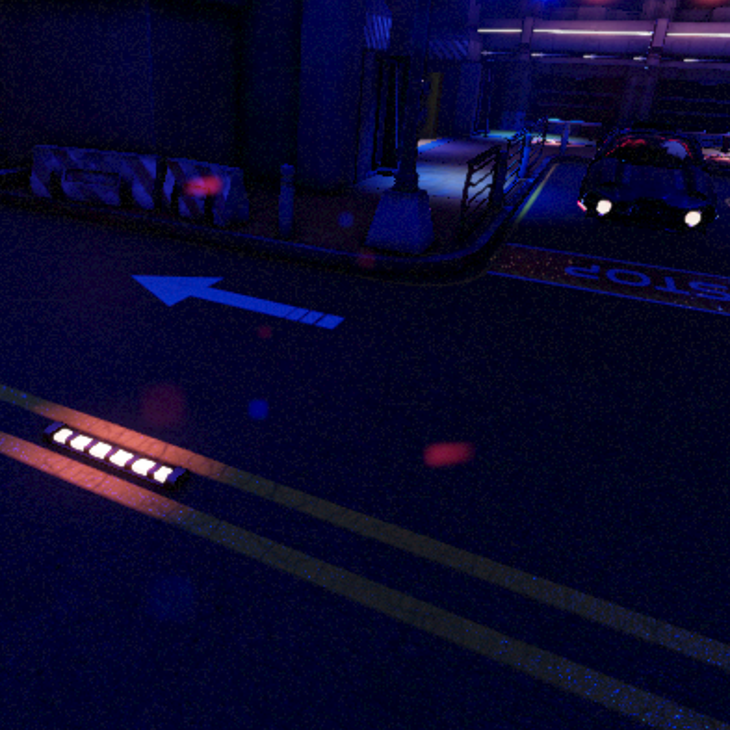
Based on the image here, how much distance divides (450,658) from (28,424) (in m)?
3.40

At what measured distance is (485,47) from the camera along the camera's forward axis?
85.6ft

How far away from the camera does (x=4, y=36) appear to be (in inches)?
402

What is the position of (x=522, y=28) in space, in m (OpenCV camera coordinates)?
(6.76, -14.59, 24.97)

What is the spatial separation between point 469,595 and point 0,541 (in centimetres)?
271

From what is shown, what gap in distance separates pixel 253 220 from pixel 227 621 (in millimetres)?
7596

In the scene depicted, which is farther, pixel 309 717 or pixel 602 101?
pixel 602 101

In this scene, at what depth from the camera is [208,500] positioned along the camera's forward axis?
3.93 m

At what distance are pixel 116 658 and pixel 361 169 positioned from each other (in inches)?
475

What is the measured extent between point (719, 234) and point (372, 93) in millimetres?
7707

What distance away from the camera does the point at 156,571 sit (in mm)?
3389

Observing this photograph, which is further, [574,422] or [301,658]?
[574,422]

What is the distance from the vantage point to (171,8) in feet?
31.3

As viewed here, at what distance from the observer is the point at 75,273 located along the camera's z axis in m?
7.33

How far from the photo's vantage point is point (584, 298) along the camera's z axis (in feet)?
26.4

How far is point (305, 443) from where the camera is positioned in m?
4.60

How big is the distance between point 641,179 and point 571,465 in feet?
25.3

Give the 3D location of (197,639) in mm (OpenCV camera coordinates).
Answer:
(-846, 1348, 3056)

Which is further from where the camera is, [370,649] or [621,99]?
[621,99]

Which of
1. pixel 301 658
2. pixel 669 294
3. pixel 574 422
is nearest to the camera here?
pixel 301 658

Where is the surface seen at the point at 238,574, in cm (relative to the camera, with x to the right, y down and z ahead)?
(-73, 116, 344)

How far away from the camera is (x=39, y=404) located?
4.69 meters

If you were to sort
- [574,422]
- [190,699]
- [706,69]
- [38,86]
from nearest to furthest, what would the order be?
[190,699], [574,422], [38,86], [706,69]
